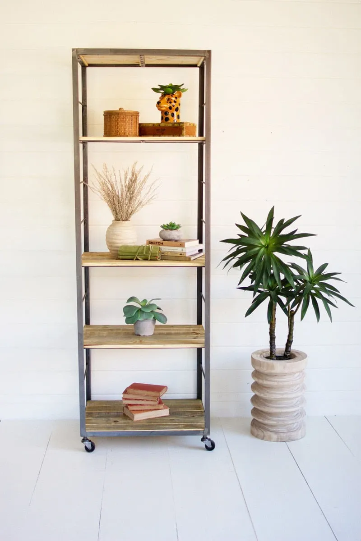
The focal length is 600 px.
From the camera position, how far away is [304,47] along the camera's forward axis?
11.9 feet

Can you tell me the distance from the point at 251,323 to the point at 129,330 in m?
0.80

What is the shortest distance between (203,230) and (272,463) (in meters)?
1.42

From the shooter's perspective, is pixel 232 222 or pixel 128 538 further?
pixel 232 222

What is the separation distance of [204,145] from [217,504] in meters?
2.00

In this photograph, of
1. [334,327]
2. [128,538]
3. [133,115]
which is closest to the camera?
[128,538]

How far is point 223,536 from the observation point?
8.45 feet

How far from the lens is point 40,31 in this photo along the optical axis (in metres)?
3.52

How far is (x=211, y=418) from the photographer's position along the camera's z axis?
3857mm

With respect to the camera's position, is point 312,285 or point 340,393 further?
point 340,393

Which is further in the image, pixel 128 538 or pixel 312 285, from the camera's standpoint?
pixel 312 285

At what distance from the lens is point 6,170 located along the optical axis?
3.62 metres

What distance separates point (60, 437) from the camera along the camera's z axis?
3557 millimetres

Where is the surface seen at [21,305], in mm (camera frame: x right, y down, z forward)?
(-984, 219, 3732)

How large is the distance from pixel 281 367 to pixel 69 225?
1521 mm

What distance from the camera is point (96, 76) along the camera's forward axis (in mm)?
3588

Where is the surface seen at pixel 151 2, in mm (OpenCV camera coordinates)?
(-168, -1570, 3529)

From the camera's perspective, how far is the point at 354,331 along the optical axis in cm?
388

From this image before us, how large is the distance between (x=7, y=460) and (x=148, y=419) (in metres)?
0.79

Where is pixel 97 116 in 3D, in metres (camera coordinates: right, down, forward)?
(-0.50, -0.93, 3.63)

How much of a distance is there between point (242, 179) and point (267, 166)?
17 cm

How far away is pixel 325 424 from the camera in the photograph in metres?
3.78

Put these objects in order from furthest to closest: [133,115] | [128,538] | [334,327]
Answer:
[334,327] → [133,115] → [128,538]
